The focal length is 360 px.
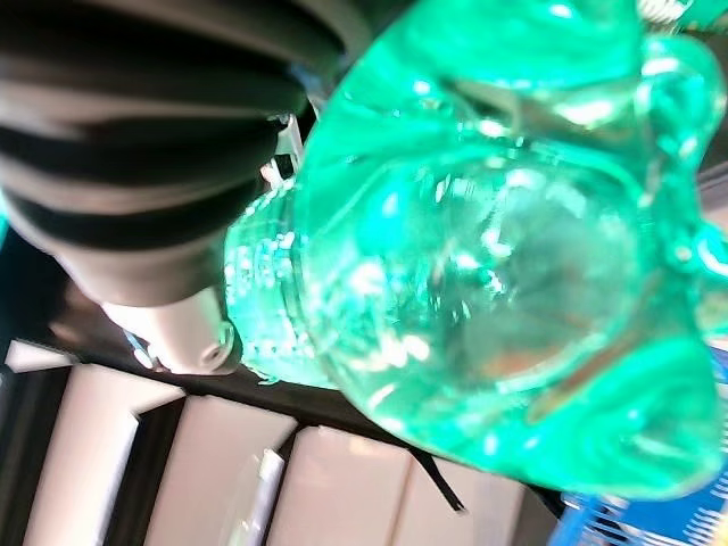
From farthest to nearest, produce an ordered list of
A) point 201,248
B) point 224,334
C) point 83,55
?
1. point 224,334
2. point 201,248
3. point 83,55

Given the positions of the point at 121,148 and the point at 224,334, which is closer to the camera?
the point at 121,148

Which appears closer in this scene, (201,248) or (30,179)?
(30,179)

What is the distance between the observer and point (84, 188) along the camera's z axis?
0.06 m

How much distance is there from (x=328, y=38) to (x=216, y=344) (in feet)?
0.33

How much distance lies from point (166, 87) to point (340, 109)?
96 mm

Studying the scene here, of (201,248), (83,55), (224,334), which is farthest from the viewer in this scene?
(224,334)

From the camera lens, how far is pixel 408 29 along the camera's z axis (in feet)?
0.42

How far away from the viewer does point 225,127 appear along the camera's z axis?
71mm

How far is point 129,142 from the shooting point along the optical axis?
2.46 inches

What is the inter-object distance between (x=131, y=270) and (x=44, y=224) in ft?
0.07

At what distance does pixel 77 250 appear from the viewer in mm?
76

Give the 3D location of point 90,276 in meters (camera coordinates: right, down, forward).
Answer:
(-0.063, -0.003, 0.089)

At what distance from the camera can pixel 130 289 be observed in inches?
3.72

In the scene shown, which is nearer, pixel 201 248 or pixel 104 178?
pixel 104 178

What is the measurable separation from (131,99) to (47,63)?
0.01 metres

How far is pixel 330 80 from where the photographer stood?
0.08 m

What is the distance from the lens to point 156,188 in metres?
0.07

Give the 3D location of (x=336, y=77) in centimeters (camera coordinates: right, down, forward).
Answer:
(-0.2, -5.0, 8.4)

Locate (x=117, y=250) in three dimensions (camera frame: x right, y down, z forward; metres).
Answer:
(-0.049, -0.008, 0.077)

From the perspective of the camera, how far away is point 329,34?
2.62 inches

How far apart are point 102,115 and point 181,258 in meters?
0.04
